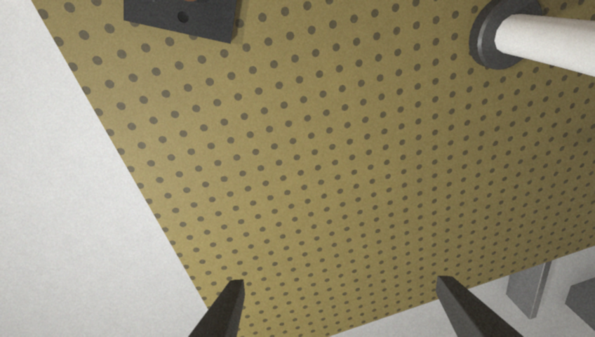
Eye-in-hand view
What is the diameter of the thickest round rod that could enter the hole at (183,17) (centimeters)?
1.1 centimetres

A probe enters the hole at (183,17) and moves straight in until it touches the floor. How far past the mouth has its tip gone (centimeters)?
0.7 centimetres

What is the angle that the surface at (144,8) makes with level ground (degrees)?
0 degrees

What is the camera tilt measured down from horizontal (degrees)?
59 degrees

